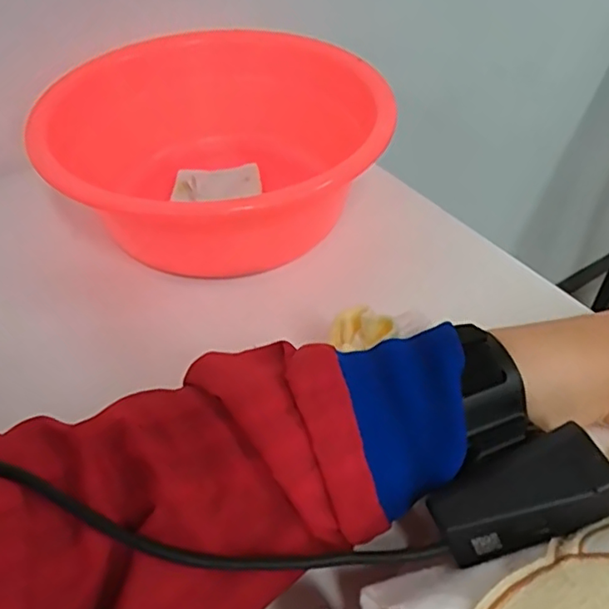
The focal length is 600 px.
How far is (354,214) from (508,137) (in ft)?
2.226

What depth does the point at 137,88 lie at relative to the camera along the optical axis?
486mm

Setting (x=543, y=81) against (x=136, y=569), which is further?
(x=543, y=81)

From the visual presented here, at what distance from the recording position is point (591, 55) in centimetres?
96.8

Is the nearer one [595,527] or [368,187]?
[595,527]

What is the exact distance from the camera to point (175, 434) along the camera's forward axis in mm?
250

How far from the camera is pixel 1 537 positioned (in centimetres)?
20.0

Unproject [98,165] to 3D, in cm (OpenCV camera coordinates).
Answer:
(-16.3, -11.1, 47.6)

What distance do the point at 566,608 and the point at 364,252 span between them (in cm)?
29.8

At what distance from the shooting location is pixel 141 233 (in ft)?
1.236

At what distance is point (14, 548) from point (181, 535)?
0.192ft

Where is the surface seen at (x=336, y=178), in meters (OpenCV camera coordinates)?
(0.020, -0.080, 0.380)

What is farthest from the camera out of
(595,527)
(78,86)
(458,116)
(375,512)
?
(458,116)

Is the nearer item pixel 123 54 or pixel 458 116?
pixel 123 54

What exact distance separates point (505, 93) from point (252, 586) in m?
0.920

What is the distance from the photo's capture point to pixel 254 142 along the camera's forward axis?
55.8 cm

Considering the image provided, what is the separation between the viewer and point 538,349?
26.2 cm

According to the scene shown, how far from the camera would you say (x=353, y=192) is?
460 millimetres

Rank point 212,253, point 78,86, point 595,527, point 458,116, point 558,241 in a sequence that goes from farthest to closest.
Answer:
point 558,241
point 458,116
point 78,86
point 212,253
point 595,527

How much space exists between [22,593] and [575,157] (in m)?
1.142

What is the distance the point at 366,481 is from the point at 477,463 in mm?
46

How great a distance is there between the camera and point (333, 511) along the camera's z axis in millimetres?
241

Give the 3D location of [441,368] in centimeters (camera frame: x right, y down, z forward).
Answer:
(5.7, 2.7, 25.1)
